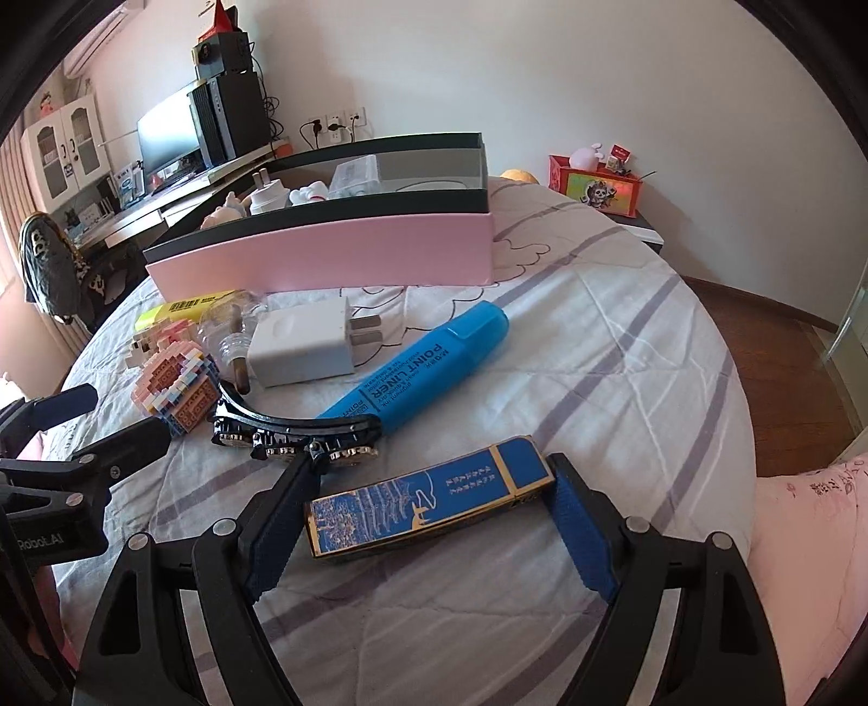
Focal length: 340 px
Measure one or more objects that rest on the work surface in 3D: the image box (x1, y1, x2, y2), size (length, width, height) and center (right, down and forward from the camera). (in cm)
- black hair clip: [211, 381, 382, 465], [7.6, 2.4, 1.6], [-5.6, 3.1, 11.7] cm

